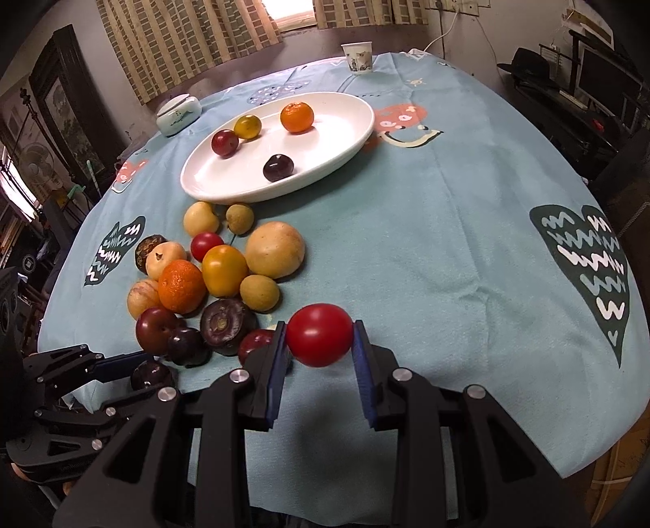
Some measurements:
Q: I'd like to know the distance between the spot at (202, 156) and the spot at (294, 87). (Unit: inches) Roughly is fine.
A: They're about 13 in apart.
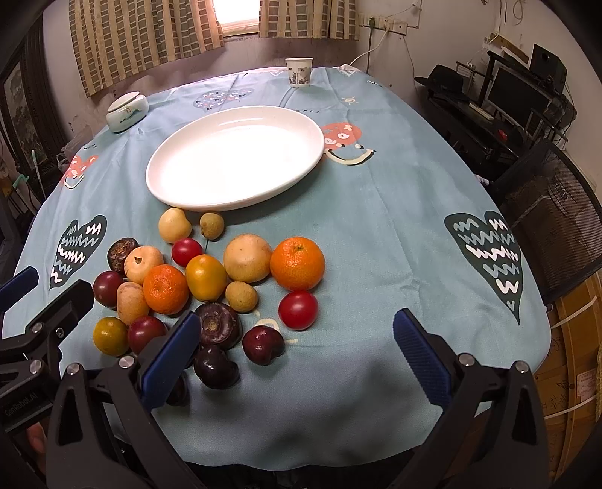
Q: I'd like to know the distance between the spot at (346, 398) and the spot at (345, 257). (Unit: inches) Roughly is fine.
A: They're about 5 in apart.
